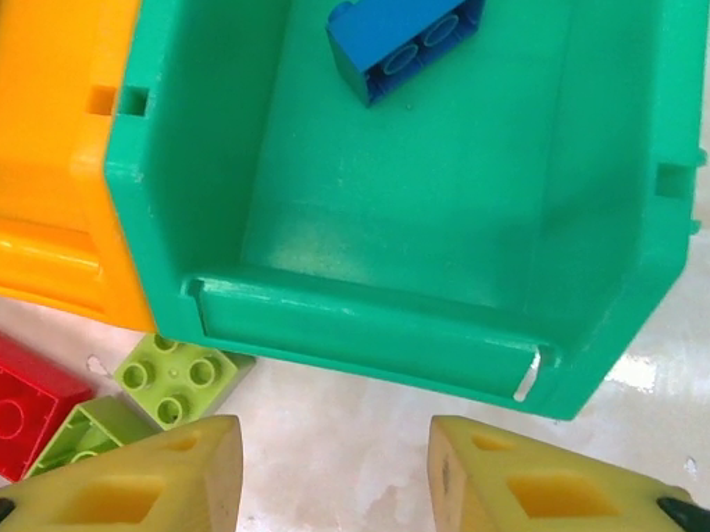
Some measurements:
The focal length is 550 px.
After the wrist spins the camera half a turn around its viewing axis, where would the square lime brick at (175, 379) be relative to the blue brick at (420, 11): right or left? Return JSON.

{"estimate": "right"}

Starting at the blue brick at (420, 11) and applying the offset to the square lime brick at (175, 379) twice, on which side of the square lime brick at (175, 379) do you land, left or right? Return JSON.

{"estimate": "left"}

